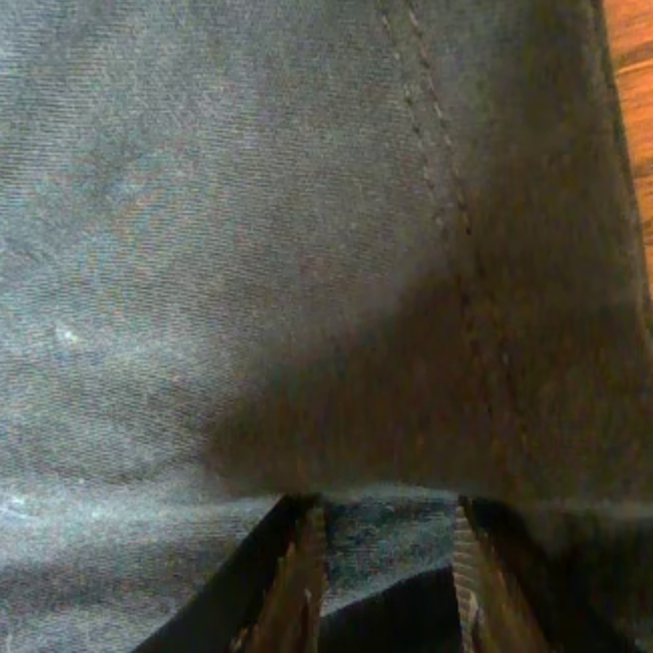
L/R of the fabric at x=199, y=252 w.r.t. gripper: left
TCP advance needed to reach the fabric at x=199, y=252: 8 mm
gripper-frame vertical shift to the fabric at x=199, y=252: 40 mm up
